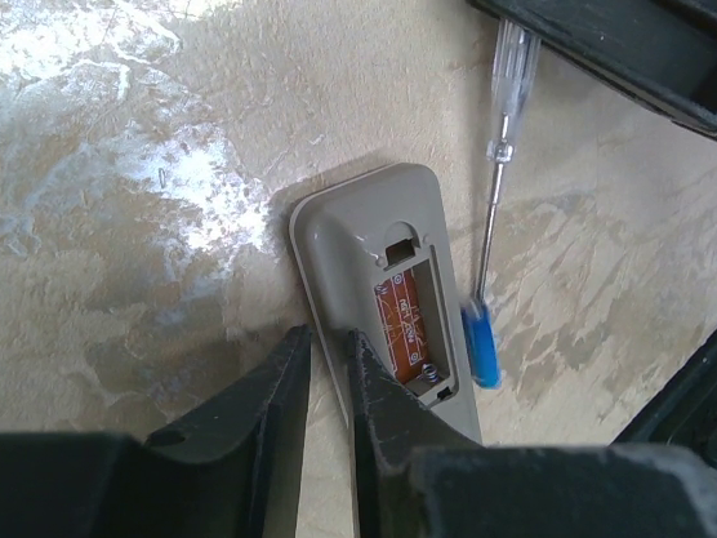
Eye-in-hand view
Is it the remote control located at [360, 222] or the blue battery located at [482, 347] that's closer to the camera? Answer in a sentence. Between the remote control located at [360, 222] and the blue battery located at [482, 347], the one that comes first in depth is the remote control.
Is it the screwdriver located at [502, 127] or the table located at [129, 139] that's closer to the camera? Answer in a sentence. Between the screwdriver located at [502, 127] and the table located at [129, 139], the one that comes first in depth is the table.
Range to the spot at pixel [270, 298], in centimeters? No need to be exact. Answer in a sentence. In camera coordinates, the spot at pixel [270, 298] has a depth of 15 cm.
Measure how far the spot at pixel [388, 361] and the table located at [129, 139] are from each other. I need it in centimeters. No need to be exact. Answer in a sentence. From the spot at pixel [388, 361] to the table located at [129, 139] it is 10 cm.
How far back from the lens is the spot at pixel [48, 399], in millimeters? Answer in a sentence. Seen from the camera, the spot at pixel [48, 399] lies at a depth of 124 mm.
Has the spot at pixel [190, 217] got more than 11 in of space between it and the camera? No.
